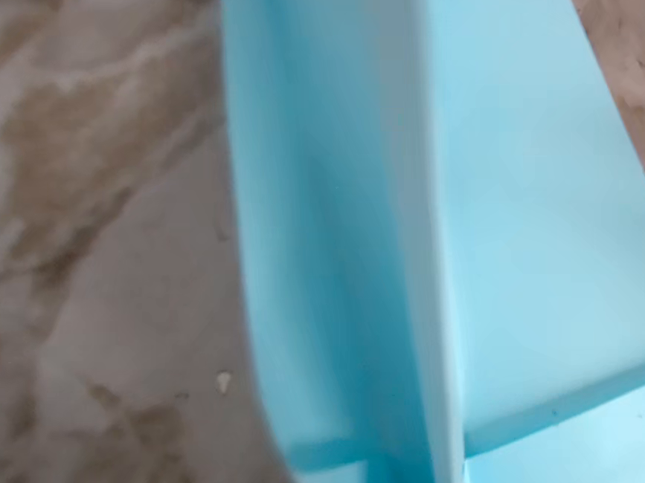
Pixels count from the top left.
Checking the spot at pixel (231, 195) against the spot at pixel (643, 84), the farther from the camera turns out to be the spot at pixel (643, 84).
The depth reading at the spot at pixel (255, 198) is 4.2 in.
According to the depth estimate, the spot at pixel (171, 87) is 4.2 in from the camera.
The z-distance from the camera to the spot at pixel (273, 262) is 4.2 in.
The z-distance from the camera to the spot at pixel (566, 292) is 3.6 in.
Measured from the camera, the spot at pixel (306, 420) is 4.0 in away.
